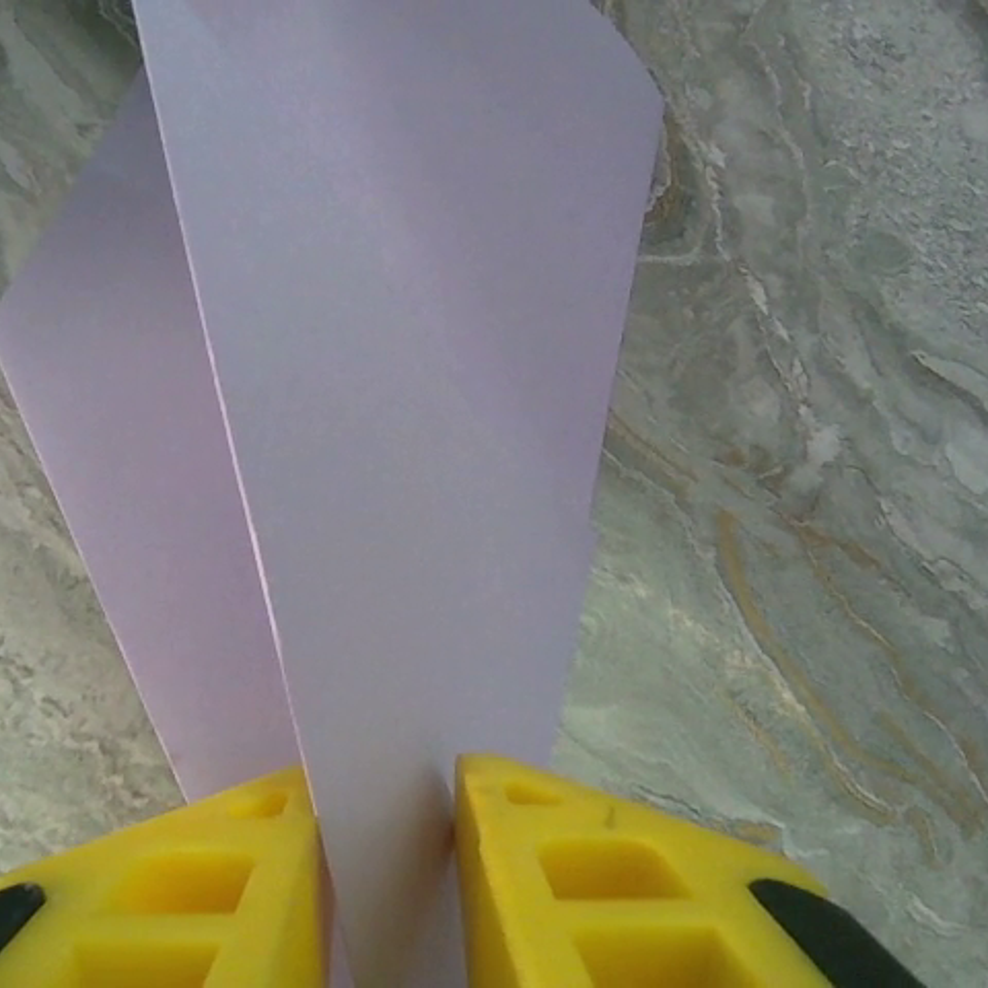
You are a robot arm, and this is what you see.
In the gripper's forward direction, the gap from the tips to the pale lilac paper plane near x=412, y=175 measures 90 mm.
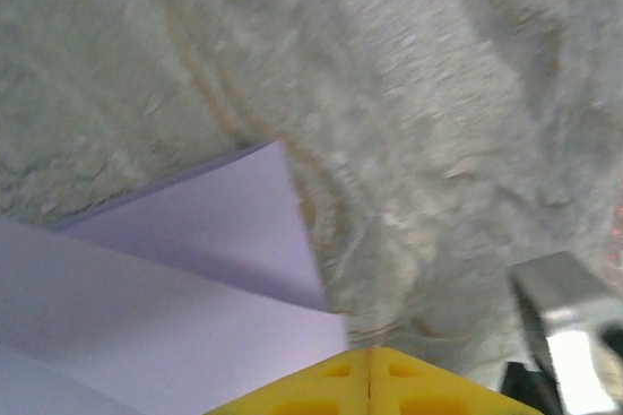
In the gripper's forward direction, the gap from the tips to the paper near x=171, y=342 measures 21 mm.
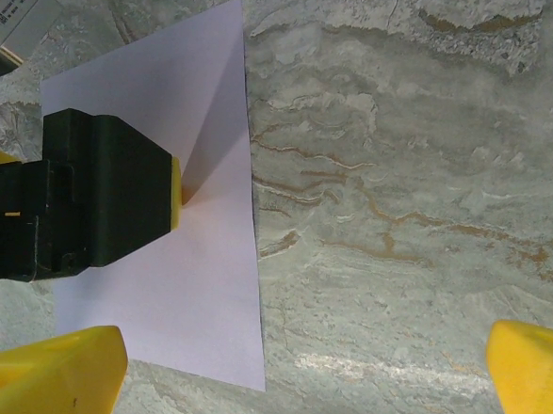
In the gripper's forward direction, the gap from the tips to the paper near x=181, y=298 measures 97 mm.
